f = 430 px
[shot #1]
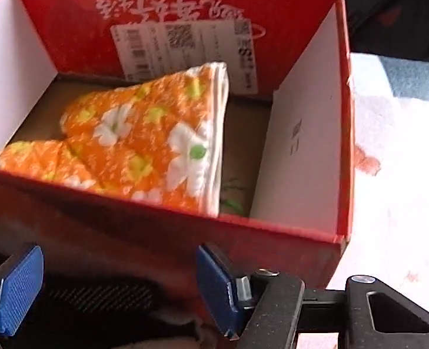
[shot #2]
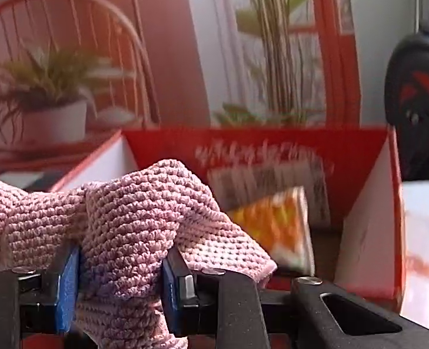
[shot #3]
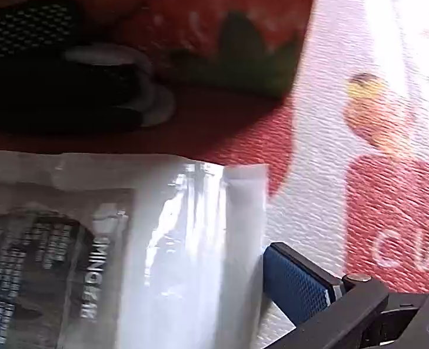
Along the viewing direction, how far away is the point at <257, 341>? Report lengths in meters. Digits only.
0.150

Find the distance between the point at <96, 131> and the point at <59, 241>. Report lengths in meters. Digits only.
0.052

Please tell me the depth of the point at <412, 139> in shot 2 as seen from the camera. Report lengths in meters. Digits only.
1.223

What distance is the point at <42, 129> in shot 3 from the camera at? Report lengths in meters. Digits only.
0.180

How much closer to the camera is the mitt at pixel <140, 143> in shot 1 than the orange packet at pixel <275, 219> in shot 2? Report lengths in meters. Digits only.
0.077

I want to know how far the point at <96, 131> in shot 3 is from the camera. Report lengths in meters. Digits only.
0.185

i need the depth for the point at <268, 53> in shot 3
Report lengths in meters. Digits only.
0.175

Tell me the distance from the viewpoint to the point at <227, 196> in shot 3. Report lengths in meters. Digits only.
0.176

